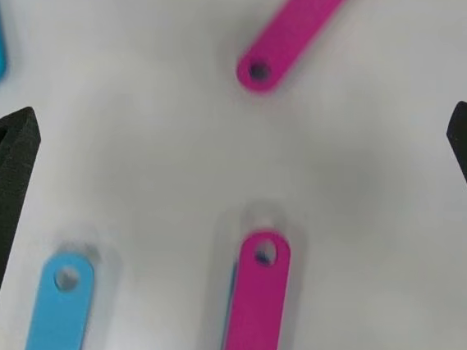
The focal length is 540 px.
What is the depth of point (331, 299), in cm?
22.1
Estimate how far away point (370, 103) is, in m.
0.235
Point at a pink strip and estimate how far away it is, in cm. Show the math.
Location: (254, 328)
Edges: (227, 326), (280, 333)
Size in the image = √((280 - 227)² + (333 - 326)²) = 53 px
Real size ≈ 2.1 cm
Depth = focal length · real size / size in the image = 540 · 2.1 / 53 = 21.4 cm
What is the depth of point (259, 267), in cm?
20.7
